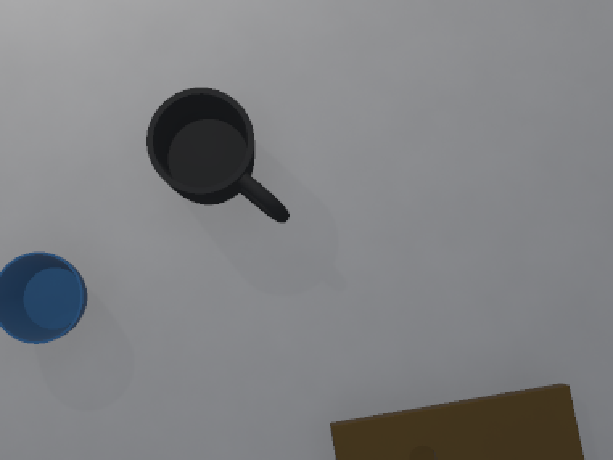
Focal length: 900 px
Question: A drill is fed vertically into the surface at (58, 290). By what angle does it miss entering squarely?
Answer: 0°

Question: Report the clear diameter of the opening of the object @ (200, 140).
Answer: 62 millimetres

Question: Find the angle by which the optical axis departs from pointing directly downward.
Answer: 5°

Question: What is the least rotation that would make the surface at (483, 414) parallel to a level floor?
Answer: 0°

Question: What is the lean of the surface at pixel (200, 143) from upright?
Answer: 90°

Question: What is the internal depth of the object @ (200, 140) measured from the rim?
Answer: 73 millimetres

